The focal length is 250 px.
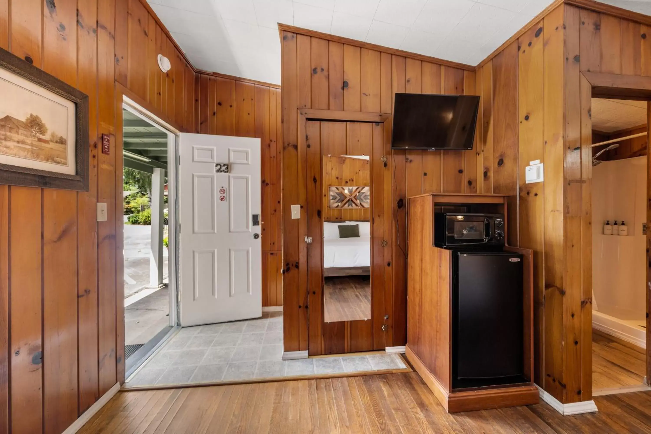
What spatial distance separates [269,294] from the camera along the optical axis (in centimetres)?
308

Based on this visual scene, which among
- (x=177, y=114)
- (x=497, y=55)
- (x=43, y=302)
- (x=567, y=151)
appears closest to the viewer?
(x=43, y=302)

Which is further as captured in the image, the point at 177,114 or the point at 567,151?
the point at 177,114

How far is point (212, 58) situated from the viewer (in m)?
2.62

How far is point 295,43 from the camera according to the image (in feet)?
6.89

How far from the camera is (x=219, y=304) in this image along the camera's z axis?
271 centimetres

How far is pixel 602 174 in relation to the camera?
283cm

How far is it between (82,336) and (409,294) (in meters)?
2.20

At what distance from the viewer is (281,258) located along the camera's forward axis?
250cm

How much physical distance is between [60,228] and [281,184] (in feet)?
4.50

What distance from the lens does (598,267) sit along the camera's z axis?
280 centimetres

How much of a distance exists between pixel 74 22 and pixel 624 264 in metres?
4.87

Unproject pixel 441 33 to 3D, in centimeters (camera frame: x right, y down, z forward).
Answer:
(88, -138, 192)

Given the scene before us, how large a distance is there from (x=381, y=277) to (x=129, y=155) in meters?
4.34

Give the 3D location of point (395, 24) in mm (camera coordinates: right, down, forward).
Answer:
(522, -1424, 1886)

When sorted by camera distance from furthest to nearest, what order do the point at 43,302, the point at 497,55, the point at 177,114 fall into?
the point at 177,114
the point at 497,55
the point at 43,302

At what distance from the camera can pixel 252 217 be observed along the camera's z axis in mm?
2816

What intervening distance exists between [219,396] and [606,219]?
13.5 ft

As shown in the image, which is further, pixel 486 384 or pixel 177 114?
pixel 177 114

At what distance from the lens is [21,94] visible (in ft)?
3.69

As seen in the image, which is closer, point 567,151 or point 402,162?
point 567,151

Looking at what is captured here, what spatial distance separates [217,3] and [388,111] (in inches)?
60.8

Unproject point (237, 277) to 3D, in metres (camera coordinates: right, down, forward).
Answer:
(-0.95, 0.66, 2.76)
